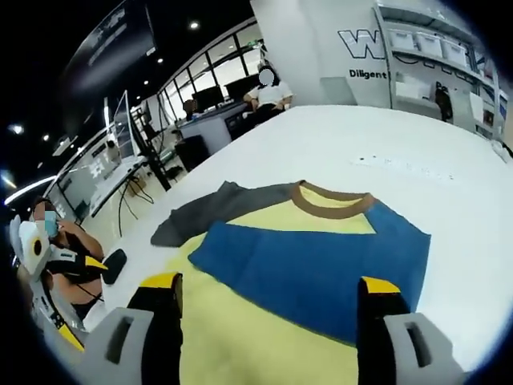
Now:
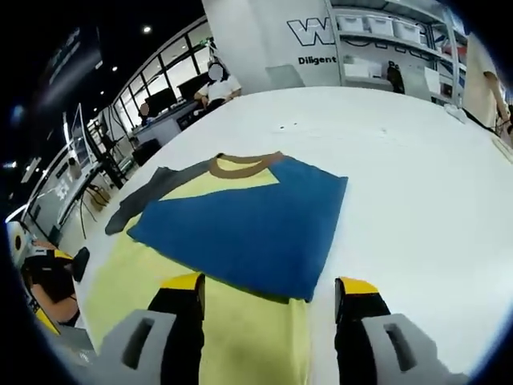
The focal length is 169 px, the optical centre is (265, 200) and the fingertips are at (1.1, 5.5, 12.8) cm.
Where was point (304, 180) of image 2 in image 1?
[398, 233]
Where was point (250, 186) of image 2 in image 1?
[344, 232]
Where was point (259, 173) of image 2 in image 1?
[353, 217]
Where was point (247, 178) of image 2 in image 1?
[339, 220]
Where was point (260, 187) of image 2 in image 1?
[355, 235]
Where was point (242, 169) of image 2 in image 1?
[333, 208]
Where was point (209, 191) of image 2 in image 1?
[295, 228]
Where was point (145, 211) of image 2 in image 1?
[210, 233]
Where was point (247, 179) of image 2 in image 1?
[339, 221]
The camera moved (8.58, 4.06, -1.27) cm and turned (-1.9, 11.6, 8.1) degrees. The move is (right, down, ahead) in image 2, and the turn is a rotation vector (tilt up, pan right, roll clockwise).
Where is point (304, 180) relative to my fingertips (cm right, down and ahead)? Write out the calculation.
Match in image 1: (398, 233)
Lens distortion: too large to triangulate
Depth: about 20.7 cm
Right of the camera: about 4.9 cm
Down from the camera: about -2.6 cm
Offset = (right, down, depth) - fingertips = (4.9, -2.6, 20.7) - (1.1, 5.5, 12.8) = (3.8, -8.1, 7.9) cm
If I closed now, would that point be between the fingertips? no
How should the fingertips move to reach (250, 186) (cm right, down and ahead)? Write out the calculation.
Match in image 1: (344, 232)
Lens distortion: too large to triangulate
Depth: about 22.5 cm
Right of the camera = (x - centre x) * depth / focal length = (250 - 265) * 22.5 / 169 = -2.0 cm
Down from the camera = (y - centre y) * depth / focal length = (186 - 200) * 22.5 / 169 = -1.9 cm
Offset = (right, down, depth) - fingertips = (-2.0, -1.9, 22.5) - (1.1, 5.5, 12.8) = (-3.1, -7.4, 9.7) cm
If I closed now, would that point be between the fingertips? no
